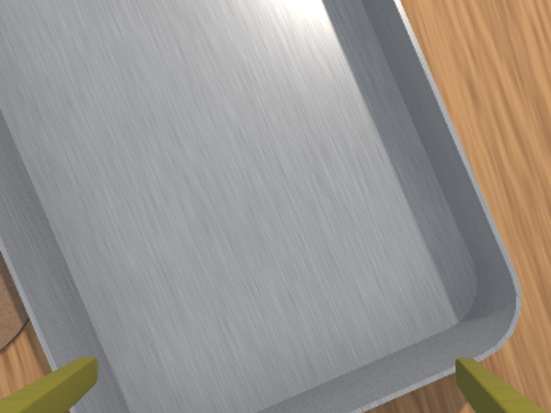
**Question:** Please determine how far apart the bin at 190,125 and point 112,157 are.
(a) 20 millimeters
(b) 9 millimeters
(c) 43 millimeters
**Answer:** (c)

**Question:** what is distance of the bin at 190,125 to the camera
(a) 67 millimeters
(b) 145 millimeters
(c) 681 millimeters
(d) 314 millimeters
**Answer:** (d)

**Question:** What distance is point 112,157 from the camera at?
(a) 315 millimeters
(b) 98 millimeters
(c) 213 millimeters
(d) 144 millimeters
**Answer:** (a)

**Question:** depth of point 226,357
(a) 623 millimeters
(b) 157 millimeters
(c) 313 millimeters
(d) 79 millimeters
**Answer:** (c)

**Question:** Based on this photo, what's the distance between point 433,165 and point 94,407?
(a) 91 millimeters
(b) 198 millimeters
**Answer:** (b)

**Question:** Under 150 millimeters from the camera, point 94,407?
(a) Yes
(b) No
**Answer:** (b)

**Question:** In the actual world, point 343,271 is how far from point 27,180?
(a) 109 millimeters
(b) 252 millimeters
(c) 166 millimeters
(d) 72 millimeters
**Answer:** (c)

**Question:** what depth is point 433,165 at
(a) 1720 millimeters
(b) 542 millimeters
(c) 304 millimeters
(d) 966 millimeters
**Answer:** (c)

